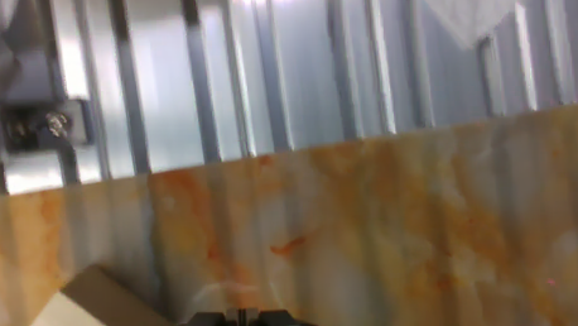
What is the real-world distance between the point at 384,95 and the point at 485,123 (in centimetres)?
5.8

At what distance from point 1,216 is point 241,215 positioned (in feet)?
0.44

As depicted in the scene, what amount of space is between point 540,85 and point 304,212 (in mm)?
149

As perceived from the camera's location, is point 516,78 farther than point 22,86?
Yes

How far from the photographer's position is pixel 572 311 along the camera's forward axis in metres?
0.33

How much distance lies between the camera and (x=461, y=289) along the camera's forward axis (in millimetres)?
327

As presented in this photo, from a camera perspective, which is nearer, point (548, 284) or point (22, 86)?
point (22, 86)

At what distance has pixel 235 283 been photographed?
12.53 inches

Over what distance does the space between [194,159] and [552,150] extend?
19.9cm

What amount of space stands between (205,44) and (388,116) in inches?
4.33

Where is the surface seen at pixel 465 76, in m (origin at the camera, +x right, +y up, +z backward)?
(0.098, 0.048, -0.326)

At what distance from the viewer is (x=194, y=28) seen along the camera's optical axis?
0.32 m

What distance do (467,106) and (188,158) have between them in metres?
0.16

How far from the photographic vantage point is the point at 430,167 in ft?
1.06

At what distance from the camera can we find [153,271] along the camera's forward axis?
315mm

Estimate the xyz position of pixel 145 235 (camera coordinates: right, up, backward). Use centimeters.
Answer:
(-8.0, -4.1, -31.4)

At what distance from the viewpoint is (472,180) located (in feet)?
1.07

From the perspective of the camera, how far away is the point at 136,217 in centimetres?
31.4

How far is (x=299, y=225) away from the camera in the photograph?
0.32 meters

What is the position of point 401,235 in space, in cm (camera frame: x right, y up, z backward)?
(6.3, -4.1, -32.4)
